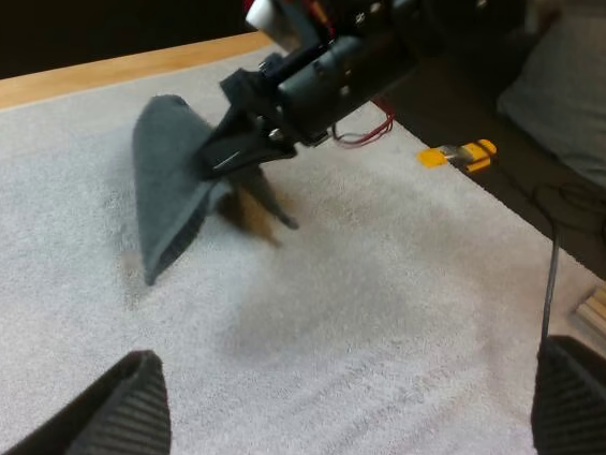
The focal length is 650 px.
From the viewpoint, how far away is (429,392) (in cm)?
54.0

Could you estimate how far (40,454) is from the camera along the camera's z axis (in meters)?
0.07

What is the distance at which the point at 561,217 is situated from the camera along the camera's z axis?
1.18 m

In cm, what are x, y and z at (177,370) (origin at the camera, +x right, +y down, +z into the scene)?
(-9.7, 11.1, 50.9)

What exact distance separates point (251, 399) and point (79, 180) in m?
0.29

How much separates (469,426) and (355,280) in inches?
6.58

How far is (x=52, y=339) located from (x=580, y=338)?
1.553 feet

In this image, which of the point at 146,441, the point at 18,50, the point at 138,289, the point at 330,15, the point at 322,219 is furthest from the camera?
the point at 18,50

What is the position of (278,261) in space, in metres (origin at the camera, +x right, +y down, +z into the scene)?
(-0.023, 0.032, 0.618)

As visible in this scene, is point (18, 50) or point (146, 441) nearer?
point (146, 441)

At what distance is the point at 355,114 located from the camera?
833mm

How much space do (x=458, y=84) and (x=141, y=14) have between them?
27.48 inches

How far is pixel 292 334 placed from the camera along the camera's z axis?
0.56 meters

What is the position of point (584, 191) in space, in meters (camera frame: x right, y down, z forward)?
(0.544, -0.070, 1.256)

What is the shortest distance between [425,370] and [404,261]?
130mm

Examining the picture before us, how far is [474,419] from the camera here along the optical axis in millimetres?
530

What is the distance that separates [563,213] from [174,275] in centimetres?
84.7

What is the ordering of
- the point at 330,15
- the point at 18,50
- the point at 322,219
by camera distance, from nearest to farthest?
the point at 330,15 → the point at 322,219 → the point at 18,50

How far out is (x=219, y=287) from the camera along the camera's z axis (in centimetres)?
58.1

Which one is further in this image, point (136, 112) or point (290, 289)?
point (136, 112)

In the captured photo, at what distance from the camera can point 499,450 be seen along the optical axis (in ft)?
1.69

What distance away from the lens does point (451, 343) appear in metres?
0.58
